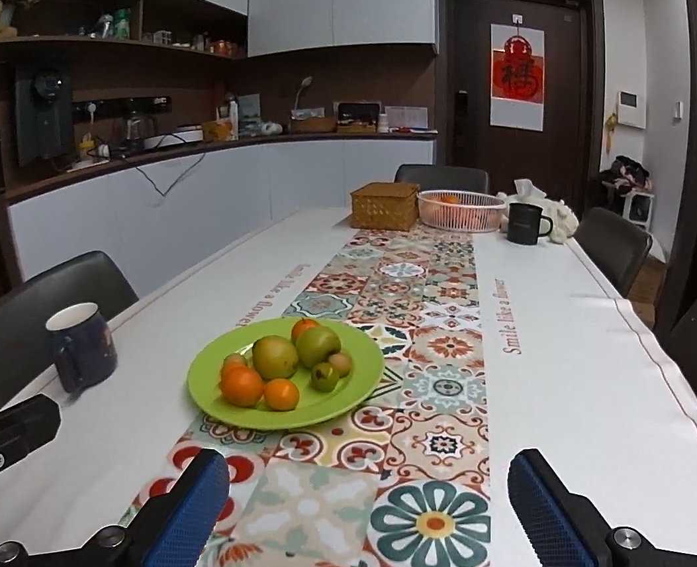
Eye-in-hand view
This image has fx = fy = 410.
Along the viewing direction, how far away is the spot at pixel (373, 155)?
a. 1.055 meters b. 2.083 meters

b

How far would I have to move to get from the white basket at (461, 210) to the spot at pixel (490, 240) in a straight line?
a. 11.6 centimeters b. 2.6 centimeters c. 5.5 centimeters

a

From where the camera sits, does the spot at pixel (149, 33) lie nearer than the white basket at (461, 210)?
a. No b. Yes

a

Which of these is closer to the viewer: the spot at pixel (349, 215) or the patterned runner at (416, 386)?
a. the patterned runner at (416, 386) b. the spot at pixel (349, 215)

a

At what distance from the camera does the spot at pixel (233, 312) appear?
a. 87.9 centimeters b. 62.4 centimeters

b

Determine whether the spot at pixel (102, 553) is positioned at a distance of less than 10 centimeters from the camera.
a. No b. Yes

b

